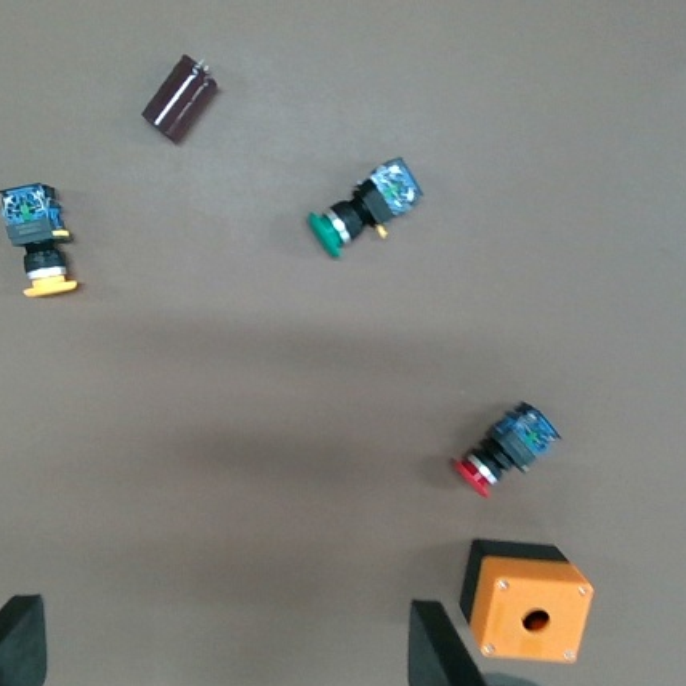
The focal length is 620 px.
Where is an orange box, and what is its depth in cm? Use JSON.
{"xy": [528, 597], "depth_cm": 48.4}
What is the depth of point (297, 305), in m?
0.487
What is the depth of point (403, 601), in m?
0.552
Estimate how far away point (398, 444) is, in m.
0.515
